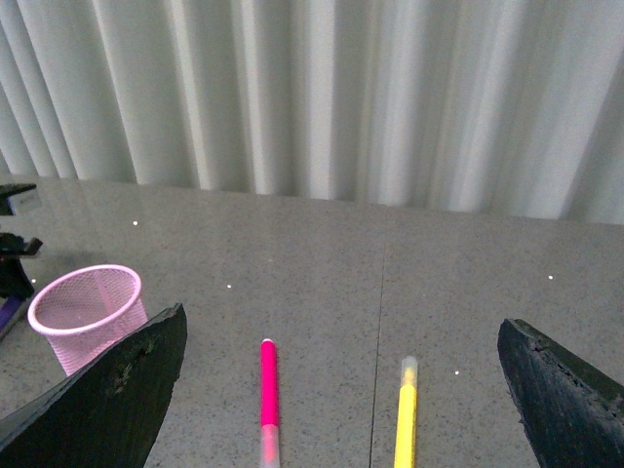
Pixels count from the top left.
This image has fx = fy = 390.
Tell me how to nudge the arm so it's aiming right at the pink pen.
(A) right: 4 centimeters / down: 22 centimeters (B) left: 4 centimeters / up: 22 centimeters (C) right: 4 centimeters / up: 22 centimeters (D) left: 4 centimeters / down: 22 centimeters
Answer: D
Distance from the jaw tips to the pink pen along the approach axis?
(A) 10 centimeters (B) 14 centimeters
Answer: B
